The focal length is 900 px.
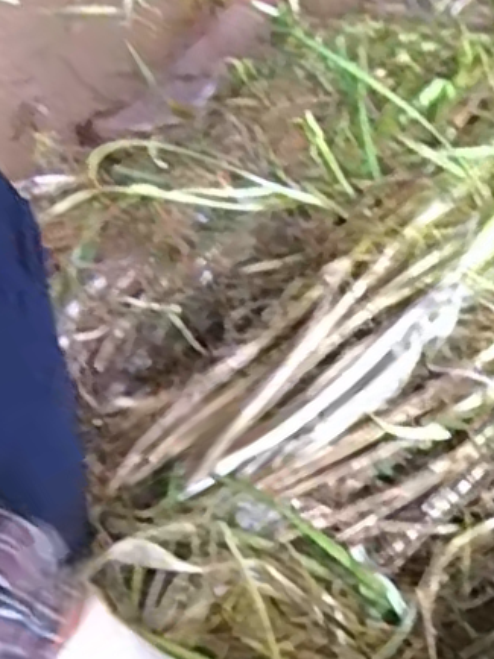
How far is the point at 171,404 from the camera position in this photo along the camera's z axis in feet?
2.208

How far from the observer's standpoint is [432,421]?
67.3cm

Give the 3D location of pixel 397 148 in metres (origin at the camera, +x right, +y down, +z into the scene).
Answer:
(0.132, -0.156, 0.790)

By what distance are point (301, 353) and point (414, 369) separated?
86 mm

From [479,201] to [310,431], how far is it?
0.236 m

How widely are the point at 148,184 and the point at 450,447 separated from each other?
342 millimetres

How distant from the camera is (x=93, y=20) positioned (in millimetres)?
1045

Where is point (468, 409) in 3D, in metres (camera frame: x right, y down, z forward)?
(0.171, 0.062, 0.677)

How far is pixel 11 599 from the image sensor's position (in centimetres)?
37.9

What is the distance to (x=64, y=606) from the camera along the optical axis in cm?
40.4

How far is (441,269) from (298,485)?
198 millimetres

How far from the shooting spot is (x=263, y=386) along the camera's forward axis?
0.662 meters

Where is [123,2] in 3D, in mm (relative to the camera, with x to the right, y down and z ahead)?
(-129, -351, 1034)

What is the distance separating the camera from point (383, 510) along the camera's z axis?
0.663 meters

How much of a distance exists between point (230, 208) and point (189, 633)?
37.2 centimetres

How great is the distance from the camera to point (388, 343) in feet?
2.183

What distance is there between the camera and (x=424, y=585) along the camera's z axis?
2.116 feet

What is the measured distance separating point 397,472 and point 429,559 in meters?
0.071
